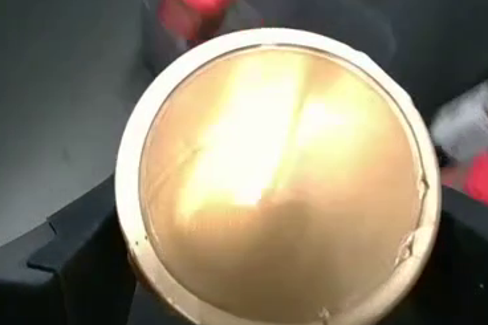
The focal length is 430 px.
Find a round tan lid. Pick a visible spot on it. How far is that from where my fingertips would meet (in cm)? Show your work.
Where the fingertips would meet: pixel (262, 188), depth ≈ 11.0 cm
Round tan lid: pixel (279, 169), depth ≈ 7.9 cm
Ahead = object depth − fingertip depth = 7.9 − 11.0 = -3.1 cm
Right of the fingertips ≈ 0.0 cm
Down from the fingertips ≈ -0.9 cm
Distance = √(ahead² + right² + down²) = √((-3.1)² + 0.0² + (-0.9)²) = 3.2 cm
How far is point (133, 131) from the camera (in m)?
0.078
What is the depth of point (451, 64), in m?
0.511
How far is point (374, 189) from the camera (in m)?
0.076
